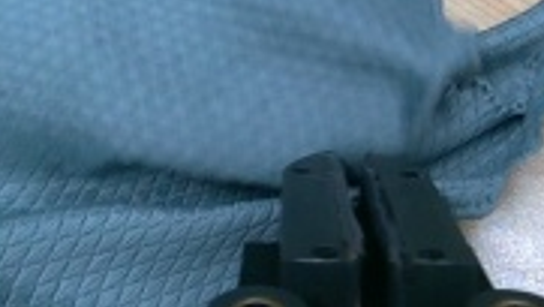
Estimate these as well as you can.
what is distance between the spot at <190, 242> and the cloth at <7, 85>
A rough figure will do. Spell it out.

Four centimetres.

Say the depth of the spot at <166, 64>. A rough figure will do. Spell it out.

Ten centimetres.

Distance of the cloth at <7, 85> from the lens? A rough figure will do. Spell it out.

Ten centimetres.

What's the range from the camera to the spot at <518, 91>? A rough figure will do. Spell it out.

Eleven centimetres.

Find the distance between the spot at <73, 200> and the spot at <389, 97>. A rough figure will do. Spell it out.

Five centimetres.

What's the distance from my viewpoint to the spot at <190, 242>? A rough figure will do. Spell it out.

Nine centimetres.

